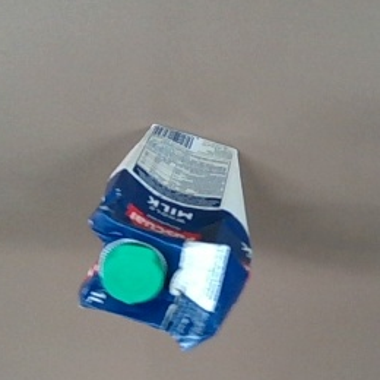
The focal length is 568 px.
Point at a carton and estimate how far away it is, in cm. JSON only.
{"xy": [171, 254], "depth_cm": 28.5}
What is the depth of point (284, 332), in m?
0.514
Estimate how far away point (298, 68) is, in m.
0.419
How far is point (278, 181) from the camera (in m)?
0.456
